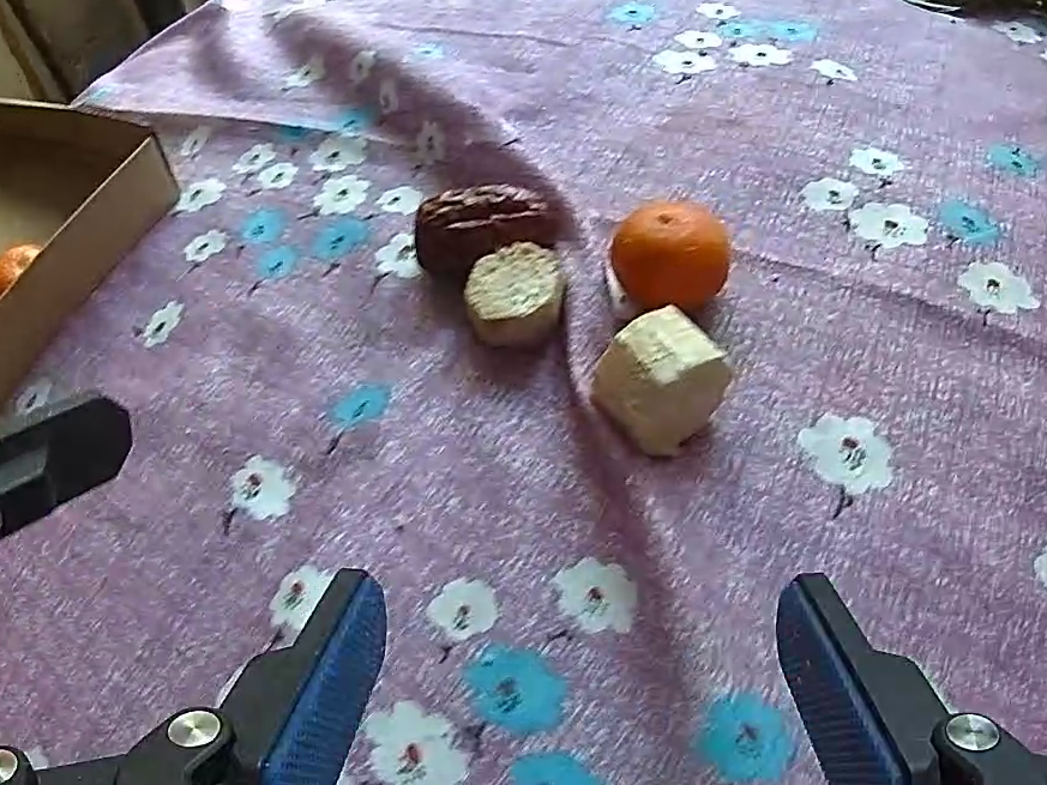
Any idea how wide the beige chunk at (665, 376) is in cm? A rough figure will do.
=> 3
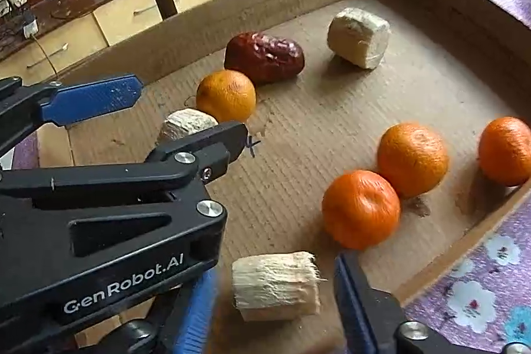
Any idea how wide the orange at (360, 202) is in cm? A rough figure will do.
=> 3
